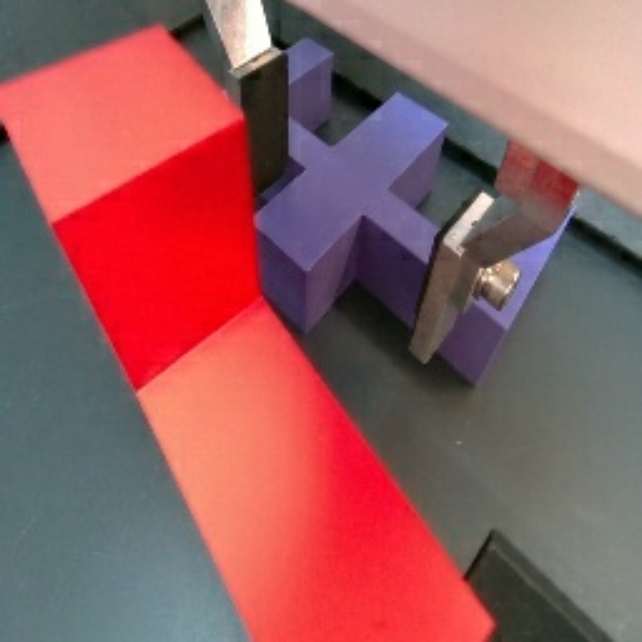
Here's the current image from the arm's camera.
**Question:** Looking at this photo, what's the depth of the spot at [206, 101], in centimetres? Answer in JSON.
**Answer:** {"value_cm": 6.4}

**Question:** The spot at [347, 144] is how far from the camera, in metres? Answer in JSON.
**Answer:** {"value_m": 0.178}

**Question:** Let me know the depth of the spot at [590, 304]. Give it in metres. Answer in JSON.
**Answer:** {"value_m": 0.179}

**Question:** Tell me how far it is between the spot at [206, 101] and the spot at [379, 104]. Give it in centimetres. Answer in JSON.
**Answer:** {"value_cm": 20.1}

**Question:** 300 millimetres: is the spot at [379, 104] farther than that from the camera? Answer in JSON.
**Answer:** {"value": false}

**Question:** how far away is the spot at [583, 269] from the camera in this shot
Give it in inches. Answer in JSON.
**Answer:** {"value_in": 7.4}

